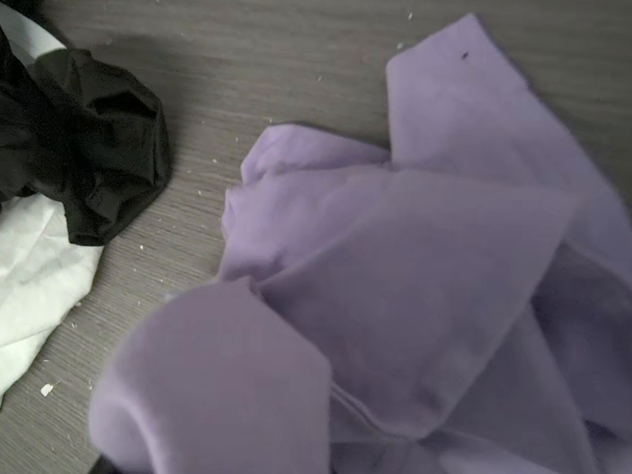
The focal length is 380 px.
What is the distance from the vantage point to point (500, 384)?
134 mm

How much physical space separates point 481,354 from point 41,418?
264 mm

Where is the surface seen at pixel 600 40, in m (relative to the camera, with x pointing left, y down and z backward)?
(-0.110, -0.075, -0.193)

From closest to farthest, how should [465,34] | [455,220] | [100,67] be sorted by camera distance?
[455,220]
[100,67]
[465,34]

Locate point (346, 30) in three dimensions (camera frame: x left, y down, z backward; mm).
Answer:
(-13, -100, -207)

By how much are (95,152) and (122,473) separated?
191 mm

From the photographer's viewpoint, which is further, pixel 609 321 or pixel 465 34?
pixel 465 34

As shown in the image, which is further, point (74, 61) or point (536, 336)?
point (74, 61)

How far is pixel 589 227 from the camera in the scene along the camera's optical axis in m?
0.17

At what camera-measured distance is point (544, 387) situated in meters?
0.14

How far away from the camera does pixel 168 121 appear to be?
0.22m

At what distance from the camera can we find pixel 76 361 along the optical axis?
0.21 meters

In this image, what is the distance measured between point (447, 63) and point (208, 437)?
0.18 meters

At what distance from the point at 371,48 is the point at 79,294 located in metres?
0.21

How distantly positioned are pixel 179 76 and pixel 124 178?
6.9cm

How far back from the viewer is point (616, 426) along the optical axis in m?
0.14

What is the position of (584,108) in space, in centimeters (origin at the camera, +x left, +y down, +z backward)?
(-10.5, -5.0, -19.2)

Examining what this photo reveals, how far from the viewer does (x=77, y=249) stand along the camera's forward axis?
208mm

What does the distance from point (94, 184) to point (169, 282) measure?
0.07 meters

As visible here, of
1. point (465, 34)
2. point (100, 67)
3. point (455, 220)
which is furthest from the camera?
point (465, 34)

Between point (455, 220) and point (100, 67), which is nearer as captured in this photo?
point (455, 220)

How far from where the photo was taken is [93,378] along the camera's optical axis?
21.3 cm

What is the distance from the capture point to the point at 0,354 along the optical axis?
205mm
